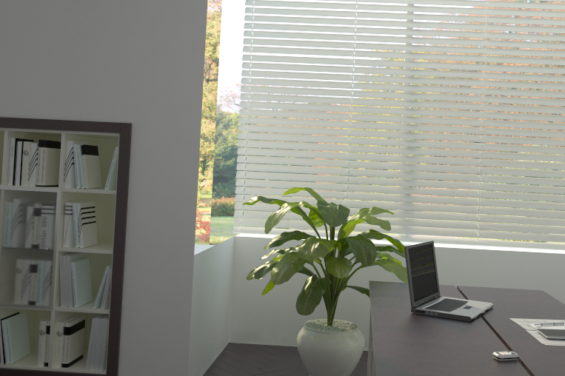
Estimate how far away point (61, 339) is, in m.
3.87
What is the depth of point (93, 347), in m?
3.85
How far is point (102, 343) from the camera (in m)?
3.85
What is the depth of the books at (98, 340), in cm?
386.7
